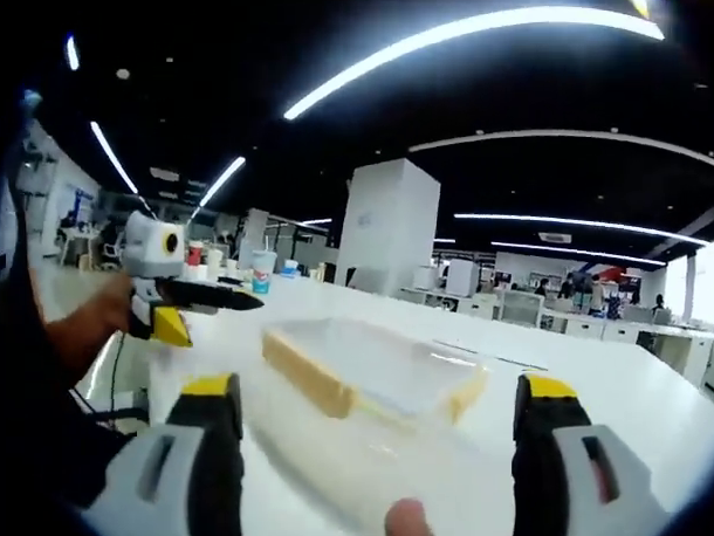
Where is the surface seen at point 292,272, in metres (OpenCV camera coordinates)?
(-0.496, 0.030, 1.840)

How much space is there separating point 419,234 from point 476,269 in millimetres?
1156

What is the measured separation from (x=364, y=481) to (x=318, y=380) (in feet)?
0.28

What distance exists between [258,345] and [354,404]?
0.954 feet

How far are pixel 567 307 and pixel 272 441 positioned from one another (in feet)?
10.43

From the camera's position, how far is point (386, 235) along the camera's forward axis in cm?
320.5

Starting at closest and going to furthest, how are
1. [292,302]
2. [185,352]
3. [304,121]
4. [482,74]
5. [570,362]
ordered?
[185,352], [570,362], [292,302], [482,74], [304,121]

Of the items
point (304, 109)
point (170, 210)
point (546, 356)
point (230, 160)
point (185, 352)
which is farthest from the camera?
point (170, 210)

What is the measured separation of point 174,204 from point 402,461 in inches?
277.50

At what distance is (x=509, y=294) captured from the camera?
2.02 m

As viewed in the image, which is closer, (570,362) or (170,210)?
(570,362)

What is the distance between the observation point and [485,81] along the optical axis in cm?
158.5

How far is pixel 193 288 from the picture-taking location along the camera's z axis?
0.27m

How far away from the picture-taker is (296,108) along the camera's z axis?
235.6 cm

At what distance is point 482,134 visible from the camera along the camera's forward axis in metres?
2.25

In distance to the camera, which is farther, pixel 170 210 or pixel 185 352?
pixel 170 210

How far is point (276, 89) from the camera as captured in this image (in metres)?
2.22

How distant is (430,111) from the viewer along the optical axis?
2.29m

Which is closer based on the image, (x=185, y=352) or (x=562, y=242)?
(x=185, y=352)

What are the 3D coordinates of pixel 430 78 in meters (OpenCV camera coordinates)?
(0.666, -1.841, 1.794)

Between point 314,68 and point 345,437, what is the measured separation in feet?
9.18

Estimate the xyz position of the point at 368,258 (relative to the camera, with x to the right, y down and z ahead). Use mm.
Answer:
(151, -135, 3353)

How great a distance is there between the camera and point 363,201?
3618 mm
